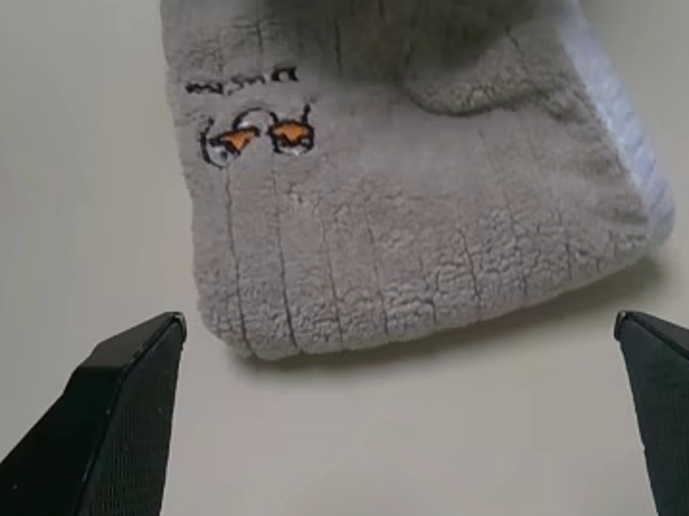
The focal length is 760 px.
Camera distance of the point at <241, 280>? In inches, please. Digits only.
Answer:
9
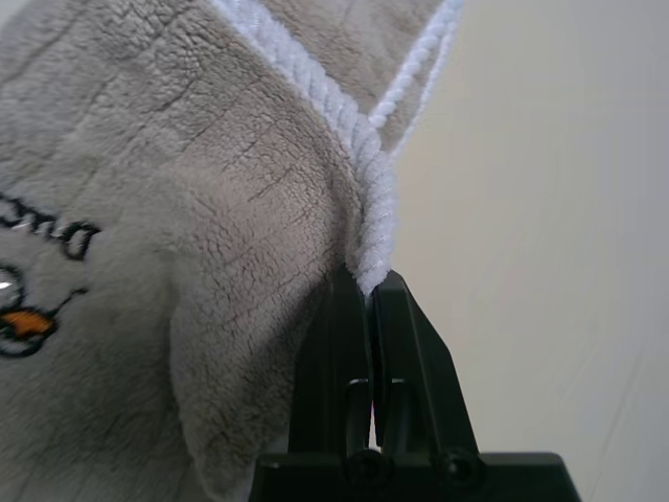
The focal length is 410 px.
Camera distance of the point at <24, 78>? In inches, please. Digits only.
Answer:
5
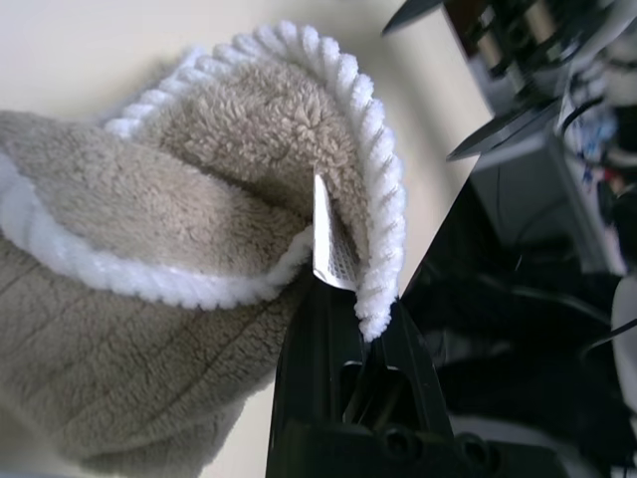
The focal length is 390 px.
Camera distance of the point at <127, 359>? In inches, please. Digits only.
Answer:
4
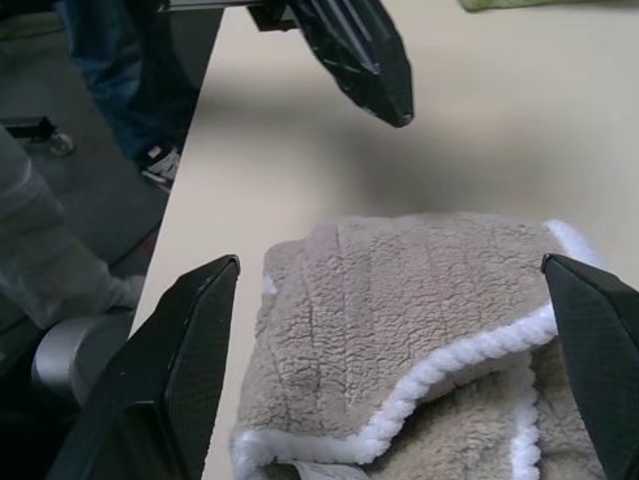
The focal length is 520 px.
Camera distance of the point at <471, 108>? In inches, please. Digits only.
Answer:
13
